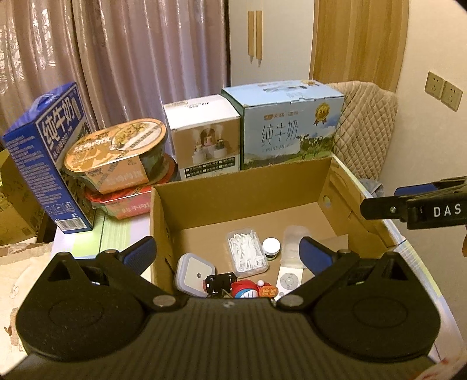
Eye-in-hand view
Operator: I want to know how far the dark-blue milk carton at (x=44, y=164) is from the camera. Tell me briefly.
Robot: Roughly 277 mm from the viewpoint.
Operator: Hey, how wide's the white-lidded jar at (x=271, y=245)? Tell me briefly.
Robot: Something like 33 mm.
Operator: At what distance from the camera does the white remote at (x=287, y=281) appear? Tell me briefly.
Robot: 327 mm.
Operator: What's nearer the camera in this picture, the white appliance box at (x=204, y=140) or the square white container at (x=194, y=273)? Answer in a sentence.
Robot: The square white container is closest.
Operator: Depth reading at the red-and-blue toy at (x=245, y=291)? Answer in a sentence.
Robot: That's 292 mm.
